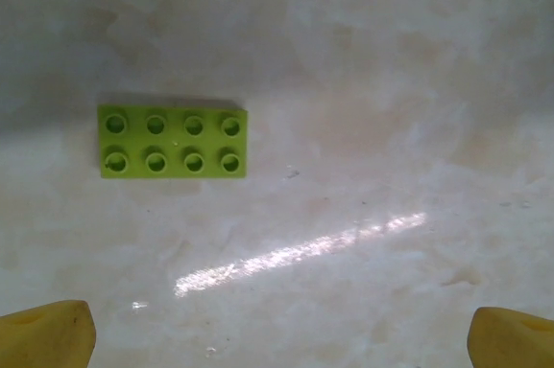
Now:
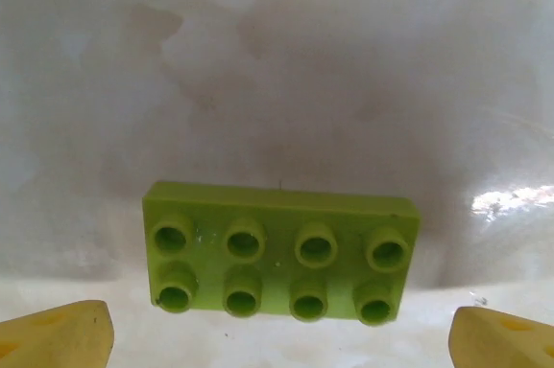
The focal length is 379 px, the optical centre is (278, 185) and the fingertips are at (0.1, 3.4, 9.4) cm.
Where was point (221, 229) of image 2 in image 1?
[143, 118]
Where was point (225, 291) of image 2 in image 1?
[146, 156]
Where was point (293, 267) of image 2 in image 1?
[183, 139]
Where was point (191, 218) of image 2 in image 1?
[126, 113]
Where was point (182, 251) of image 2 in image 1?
[122, 132]
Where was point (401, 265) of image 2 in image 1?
[240, 135]
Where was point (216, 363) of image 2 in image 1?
[142, 234]
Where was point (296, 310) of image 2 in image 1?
[187, 165]
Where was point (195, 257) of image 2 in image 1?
[129, 136]
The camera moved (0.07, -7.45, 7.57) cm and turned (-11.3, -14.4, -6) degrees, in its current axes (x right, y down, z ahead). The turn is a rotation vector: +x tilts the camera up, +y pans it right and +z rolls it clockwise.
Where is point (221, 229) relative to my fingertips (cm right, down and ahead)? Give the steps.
In image 1: (143, 118)
Lens distortion: small
With the camera's turn undone = (143, 118) rotated by (11.3, 14.4, 6) degrees = (250, 34)
Shift in y = 34 - 229 = -195 px
Pixels from centre = 34 - 185 = -151 px
Depth = (focal length · move down - pixels from centre · move ahead) / shift = (379 · (-7.45) - (-151) · 7.57) / (-195) = (-2823.55 - (-1143.07)) / (-195) = -1680.48 / (-195) = 8.6 cm
Right of the camera = (x - centre x) · depth / focal length = (221 - 278) · 8.6 / 379 = -1.3 cm
Down from the camera = (y - centre y) · depth / focal length = (229 - 185) · 8.6 / 379 = 1.0 cm
Offset = (right, down, depth) - fingertips = (-1.3, 1.0, 8.6) - (0.1, 3.4, 9.4) = (-1.4, -2.4, -0.8) cm
Between the fingers? no
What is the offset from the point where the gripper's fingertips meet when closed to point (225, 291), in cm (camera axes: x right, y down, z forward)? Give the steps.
In image 1: (146, 156)
Lens distortion: small
With the camera's turn undone = (146, 156) rotated by (11.3, 14.4, 6) degrees = (251, 73)
Shift in y = 73 - 291 = -218 px
Pixels from centre = 73 - 185 = -112 px
Depth = (focal length · move down - pixels from centre · move ahead) / shift = (379 · (-7.45) - (-112) · 7.57) / (-218) = (-2823.55 - (-847.84)) / (-218) = -1975.71 / (-218) = 9.1 cm
Right of the camera = (x - centre x) · depth / focal length = (225 - 278) · 9.1 / 379 = -1.3 cm
Down from the camera = (y - centre y) · depth / focal length = (291 - 185) · 9.1 / 379 = 2.5 cm
Offset = (right, down, depth) - fingertips = (-1.3, 2.5, 9.1) - (0.1, 3.4, 9.4) = (-1.4, -0.9, -0.3) cm
Between the fingers? yes
